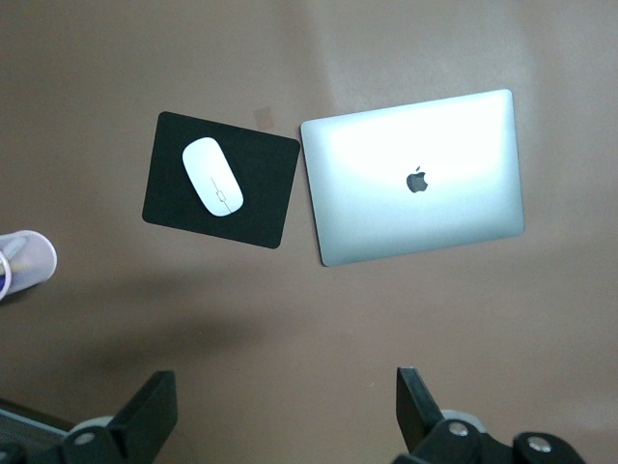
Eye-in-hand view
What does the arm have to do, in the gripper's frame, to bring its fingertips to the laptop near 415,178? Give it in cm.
right 15.9, up 11.2 and forward 38.6
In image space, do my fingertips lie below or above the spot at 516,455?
above
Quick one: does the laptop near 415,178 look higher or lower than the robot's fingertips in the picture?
higher
